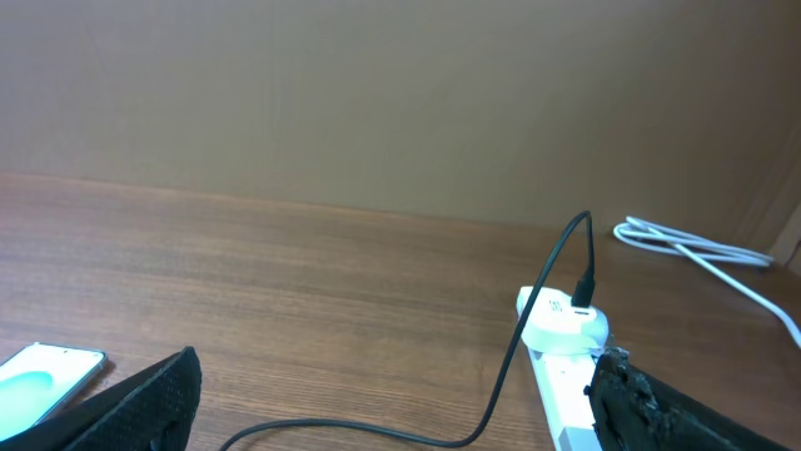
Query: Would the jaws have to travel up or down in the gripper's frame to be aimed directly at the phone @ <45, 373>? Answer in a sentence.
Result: To aim directly at the phone @ <45, 373>, the end effector must shift, in its own frame, down.
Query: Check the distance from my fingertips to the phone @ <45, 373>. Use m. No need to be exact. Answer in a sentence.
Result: The separation between the fingertips and the phone @ <45, 373> measures 0.34 m.
